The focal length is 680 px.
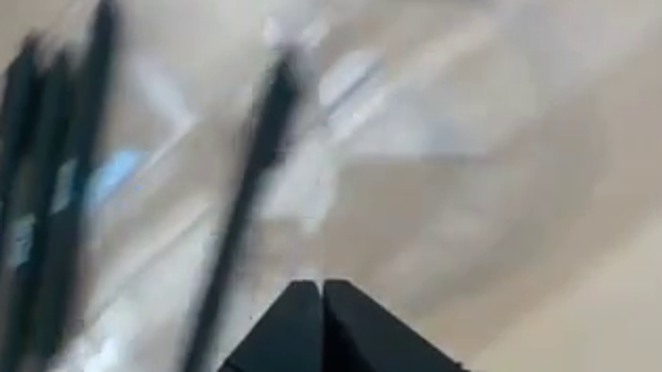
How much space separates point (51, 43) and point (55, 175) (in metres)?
0.05

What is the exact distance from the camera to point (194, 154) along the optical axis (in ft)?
0.82

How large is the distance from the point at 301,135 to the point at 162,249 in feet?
0.22

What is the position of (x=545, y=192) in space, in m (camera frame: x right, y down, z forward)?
(0.072, 0.002, 0.241)

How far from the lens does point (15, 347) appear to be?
0.25 meters

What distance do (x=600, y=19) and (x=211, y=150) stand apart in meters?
0.14

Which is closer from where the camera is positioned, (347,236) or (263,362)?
(263,362)

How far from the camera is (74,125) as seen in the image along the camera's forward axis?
0.823 ft

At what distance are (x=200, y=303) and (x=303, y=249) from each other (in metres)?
0.04

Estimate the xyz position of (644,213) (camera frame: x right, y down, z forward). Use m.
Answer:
(0.104, 0.009, 0.239)

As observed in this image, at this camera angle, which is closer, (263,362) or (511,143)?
(263,362)

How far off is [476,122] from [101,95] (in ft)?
0.45

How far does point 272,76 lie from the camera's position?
247 mm

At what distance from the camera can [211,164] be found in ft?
0.81

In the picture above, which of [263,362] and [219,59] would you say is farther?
[219,59]

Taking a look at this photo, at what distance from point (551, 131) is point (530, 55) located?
0.088 ft

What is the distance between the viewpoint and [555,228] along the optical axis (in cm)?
24.0

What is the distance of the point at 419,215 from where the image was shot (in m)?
0.24

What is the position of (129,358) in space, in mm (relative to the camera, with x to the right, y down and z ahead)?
(-76, 65, 250)

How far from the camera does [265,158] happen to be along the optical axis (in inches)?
9.73

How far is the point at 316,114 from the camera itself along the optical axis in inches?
9.69
